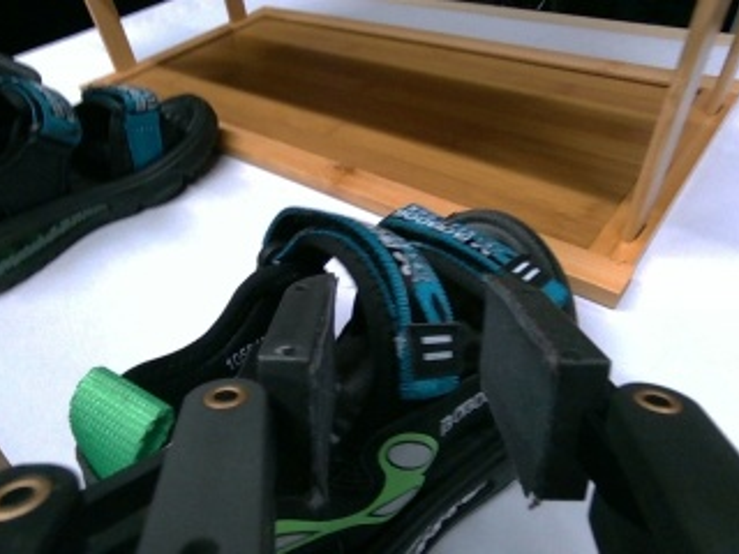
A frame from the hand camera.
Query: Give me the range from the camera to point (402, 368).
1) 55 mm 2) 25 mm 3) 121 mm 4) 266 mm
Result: 3
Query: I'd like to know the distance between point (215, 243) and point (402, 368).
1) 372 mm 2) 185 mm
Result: 2
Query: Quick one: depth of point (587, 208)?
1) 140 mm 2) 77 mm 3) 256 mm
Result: 3
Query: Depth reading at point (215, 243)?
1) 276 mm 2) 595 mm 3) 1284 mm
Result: 1
